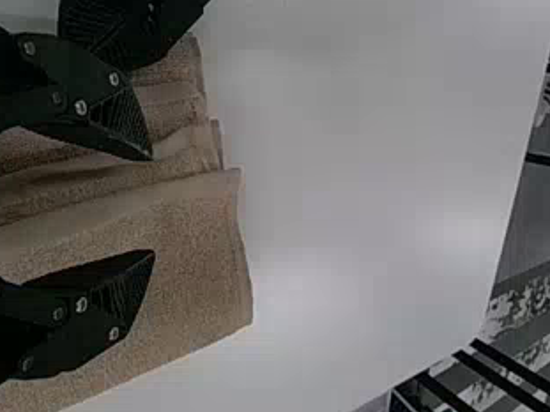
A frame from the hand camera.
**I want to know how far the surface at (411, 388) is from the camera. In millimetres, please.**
About 2207 mm.

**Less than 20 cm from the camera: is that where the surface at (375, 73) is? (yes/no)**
No.

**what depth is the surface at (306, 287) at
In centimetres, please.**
About 37.9 cm.

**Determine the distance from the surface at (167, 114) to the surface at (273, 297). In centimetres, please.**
About 19.7 cm.

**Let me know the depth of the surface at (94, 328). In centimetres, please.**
About 15.3 cm.

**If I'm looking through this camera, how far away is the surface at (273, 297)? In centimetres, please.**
About 36.0 cm.

